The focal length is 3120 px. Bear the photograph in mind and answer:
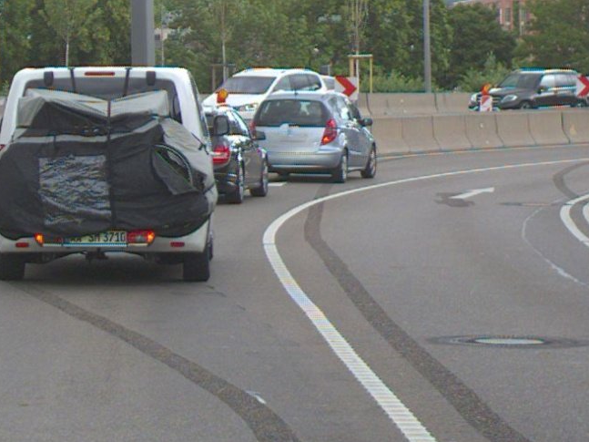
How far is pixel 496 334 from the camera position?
73.0 feet

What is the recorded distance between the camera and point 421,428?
15.6 meters

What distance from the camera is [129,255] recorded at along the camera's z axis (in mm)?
24746

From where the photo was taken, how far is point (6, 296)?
1004 inches

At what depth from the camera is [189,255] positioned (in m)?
25.7

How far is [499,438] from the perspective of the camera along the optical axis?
15.3 metres

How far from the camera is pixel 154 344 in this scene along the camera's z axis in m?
20.7

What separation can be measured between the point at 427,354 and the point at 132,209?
525cm

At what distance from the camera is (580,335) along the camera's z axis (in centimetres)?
2223

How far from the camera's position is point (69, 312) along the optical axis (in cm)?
2417

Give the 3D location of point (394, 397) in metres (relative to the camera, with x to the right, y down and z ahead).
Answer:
(0.55, 0.96, 17.17)

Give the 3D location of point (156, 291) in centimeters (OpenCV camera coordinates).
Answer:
(-118, 59, 2656)

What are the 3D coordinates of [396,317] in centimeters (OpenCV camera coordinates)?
(78, 73, 2390)
